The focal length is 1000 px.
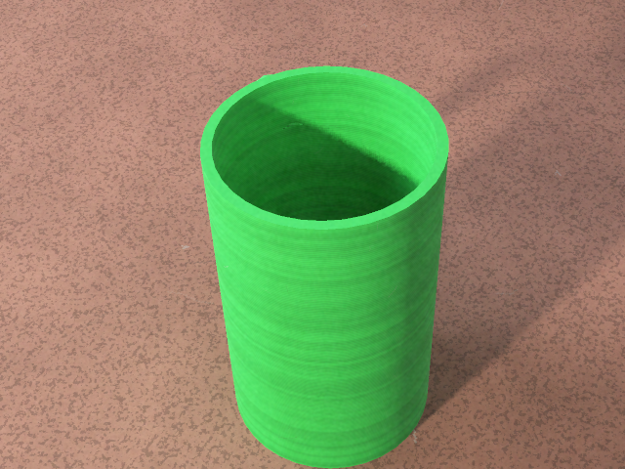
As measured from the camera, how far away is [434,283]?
28.7cm

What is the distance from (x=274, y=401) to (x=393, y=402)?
36 mm

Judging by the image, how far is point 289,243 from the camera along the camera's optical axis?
0.247 meters

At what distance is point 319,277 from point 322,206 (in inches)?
2.82

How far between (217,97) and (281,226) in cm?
22.2

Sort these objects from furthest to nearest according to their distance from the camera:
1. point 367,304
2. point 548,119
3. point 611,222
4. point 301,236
point 548,119 → point 611,222 → point 367,304 → point 301,236

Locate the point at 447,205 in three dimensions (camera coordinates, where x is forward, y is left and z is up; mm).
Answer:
(400, -54, 11)

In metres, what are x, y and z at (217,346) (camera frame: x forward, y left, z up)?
(0.355, 0.034, -0.040)

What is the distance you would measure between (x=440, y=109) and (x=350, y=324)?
19.7cm

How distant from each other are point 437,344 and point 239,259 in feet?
0.375

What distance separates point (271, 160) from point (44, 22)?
0.246 meters

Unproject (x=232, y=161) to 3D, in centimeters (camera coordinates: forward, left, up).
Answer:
(28.7, 2.3, 2.1)

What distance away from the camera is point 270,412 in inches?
12.10

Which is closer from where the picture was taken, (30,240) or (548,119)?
(30,240)

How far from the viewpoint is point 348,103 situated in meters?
0.291

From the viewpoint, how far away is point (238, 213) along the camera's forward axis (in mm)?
249

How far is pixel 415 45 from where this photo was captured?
0.476 meters

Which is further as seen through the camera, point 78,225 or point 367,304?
point 78,225

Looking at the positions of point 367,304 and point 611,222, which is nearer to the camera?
point 367,304

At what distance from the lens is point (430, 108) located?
272mm

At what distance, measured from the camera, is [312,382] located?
11.30 inches

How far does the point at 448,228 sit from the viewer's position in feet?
1.285

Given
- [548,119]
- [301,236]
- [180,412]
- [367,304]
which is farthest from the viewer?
[548,119]
